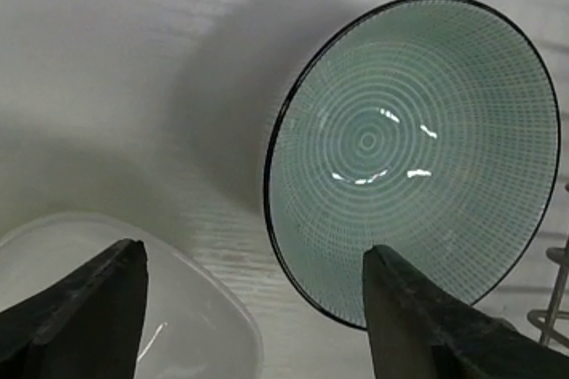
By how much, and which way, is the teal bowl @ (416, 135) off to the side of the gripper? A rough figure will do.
right by 6 cm

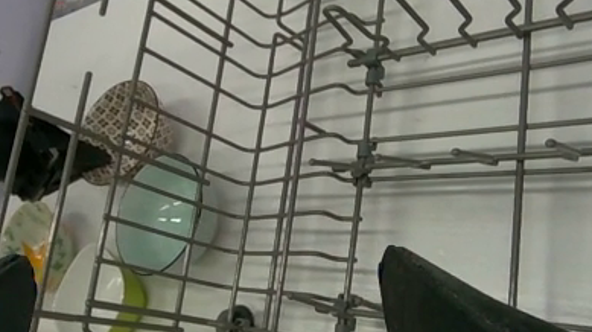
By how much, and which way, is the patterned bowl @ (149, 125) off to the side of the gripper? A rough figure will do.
left by 7 cm

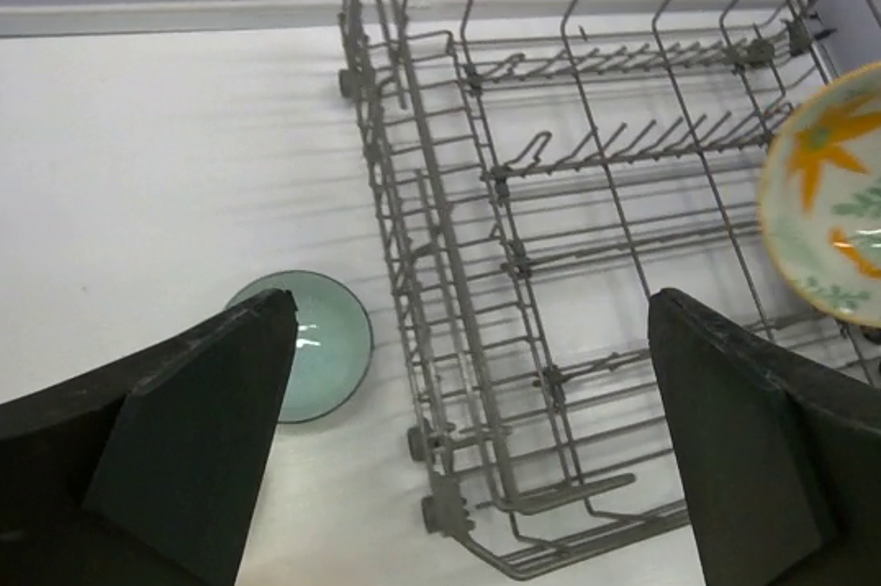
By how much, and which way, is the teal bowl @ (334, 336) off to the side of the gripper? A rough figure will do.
left by 12 cm

